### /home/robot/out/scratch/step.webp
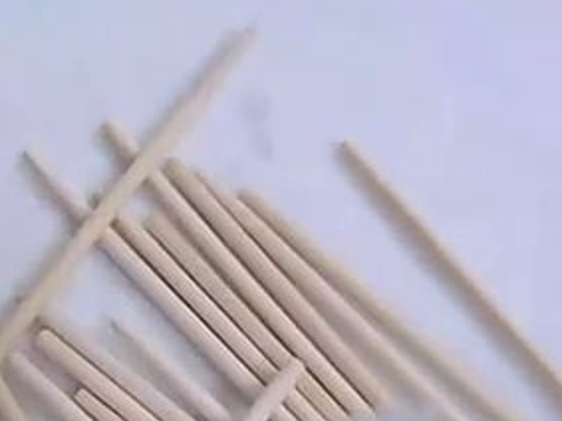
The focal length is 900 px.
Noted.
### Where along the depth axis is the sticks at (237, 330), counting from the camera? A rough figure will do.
22 centimeters.

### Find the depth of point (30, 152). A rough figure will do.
22 centimeters.

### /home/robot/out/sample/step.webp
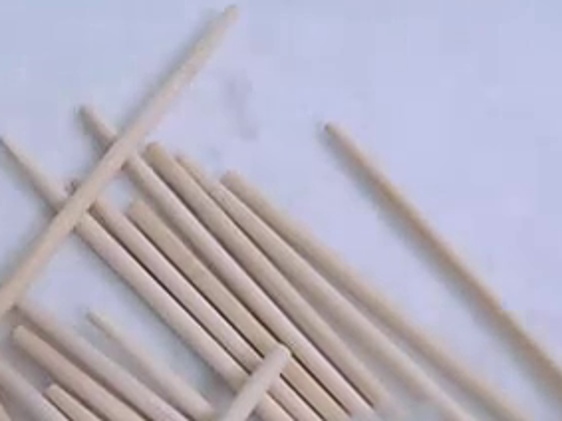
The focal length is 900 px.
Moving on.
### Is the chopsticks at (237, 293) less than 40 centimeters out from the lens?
Yep.

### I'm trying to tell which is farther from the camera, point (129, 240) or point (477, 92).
Point (477, 92).

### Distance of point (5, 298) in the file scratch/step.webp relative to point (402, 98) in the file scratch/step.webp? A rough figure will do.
12 centimeters.

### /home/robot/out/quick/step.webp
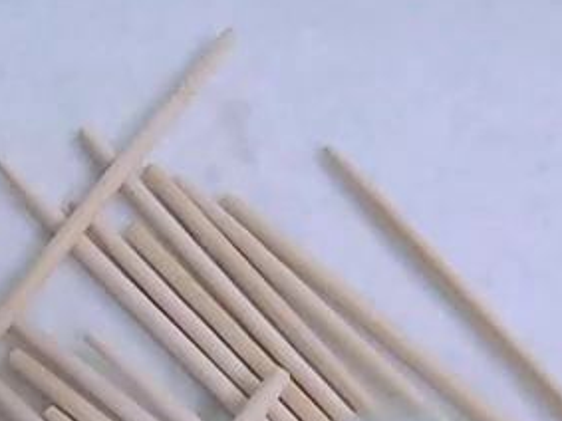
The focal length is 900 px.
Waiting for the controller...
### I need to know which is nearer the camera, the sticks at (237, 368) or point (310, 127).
The sticks at (237, 368).

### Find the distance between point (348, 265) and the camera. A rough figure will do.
23 centimeters.

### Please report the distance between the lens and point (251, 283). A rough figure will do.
22 centimeters.

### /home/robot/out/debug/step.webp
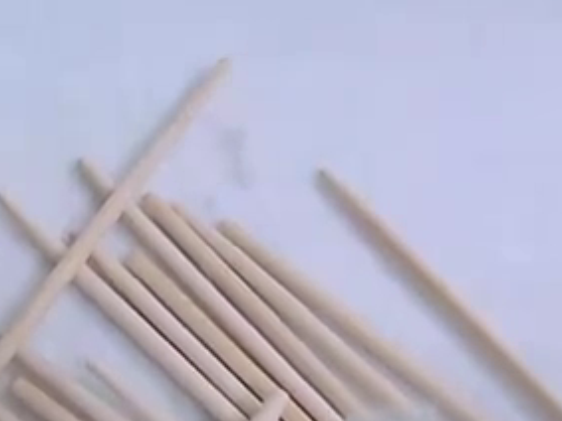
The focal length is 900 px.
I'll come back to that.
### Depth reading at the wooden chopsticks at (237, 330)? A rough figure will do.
21 centimeters.

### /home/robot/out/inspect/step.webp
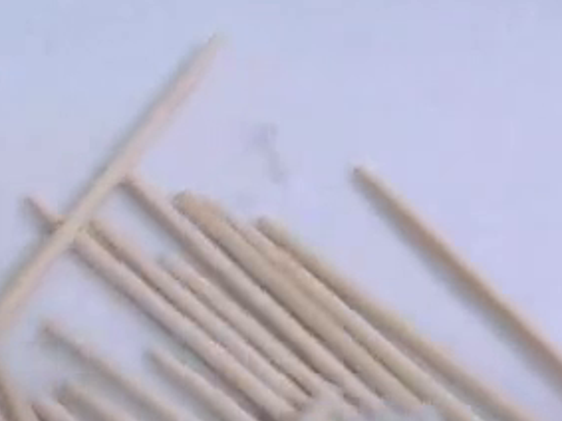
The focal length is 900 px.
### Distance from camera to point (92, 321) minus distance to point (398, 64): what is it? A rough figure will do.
-4 centimeters.

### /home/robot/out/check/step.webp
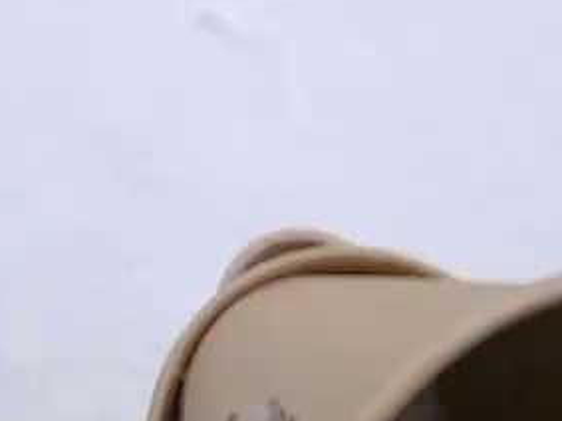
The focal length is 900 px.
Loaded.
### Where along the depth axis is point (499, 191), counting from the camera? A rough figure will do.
34 centimeters.

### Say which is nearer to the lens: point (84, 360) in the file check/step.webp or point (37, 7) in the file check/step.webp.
Point (84, 360) in the file check/step.webp.

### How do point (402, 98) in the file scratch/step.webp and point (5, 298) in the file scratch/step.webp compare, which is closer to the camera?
Point (5, 298) in the file scratch/step.webp.

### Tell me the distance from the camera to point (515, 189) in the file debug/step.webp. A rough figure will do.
25 centimeters.

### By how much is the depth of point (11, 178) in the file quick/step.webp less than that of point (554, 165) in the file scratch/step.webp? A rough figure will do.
4 centimeters.

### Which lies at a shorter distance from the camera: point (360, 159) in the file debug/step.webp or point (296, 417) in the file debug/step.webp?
Point (296, 417) in the file debug/step.webp.

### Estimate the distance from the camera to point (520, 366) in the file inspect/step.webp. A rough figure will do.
23 centimeters.

